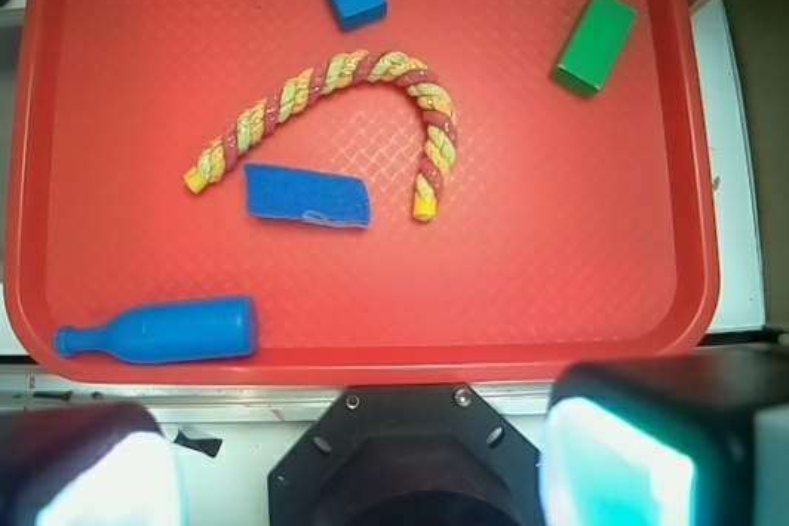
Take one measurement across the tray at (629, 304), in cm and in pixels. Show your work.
True size ≈ 40.9 cm
Edges: (14, 142), (703, 129)
Apparent size = √((703 − 14)² + (142 − 129)²) = 689 px
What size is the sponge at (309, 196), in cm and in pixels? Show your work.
True size ≈ 6.7 cm
Edges: (247, 189), (369, 204)
Apparent size = √((369 − 247)² + (204 − 189)²) = 123 px
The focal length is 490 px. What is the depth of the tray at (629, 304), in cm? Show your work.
Depth = focal length × true size ÷ apparent size = 490 × 40.9 ÷ 689 = 29.1 cm
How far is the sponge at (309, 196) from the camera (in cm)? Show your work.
Depth = focal length × true size ÷ apparent size = 490 × 6.7 ÷ 123 = 26.7 cm
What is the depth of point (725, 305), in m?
0.29
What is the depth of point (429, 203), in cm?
27.6
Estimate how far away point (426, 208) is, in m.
0.28
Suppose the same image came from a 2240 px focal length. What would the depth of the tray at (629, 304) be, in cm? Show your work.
Depth = focal length × true size ÷ apparent size = 2240 × 40.9 ÷ 689 = 133.0 cm
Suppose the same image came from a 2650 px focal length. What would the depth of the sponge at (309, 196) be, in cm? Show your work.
Depth = focal length × true size ÷ apparent size = 2650 × 6.7 ÷ 123 = 144.3 cm
